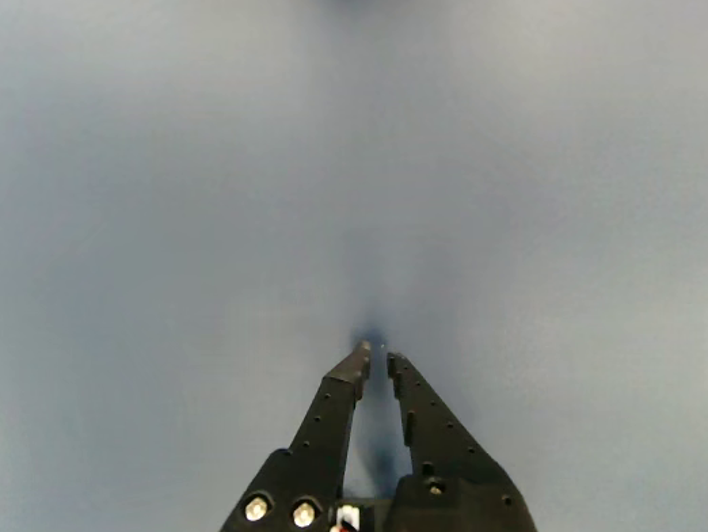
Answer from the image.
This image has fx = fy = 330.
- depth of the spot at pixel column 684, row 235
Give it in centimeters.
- around 14.0 cm
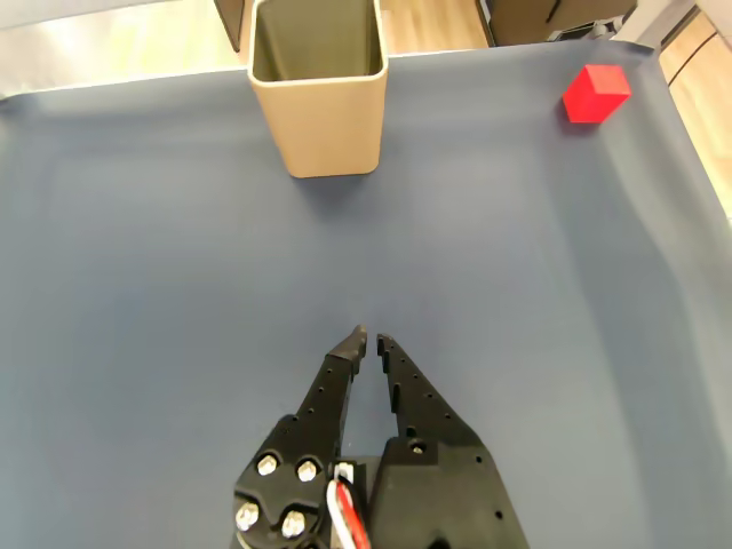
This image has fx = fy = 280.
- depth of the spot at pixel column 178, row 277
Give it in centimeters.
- around 23.7 cm
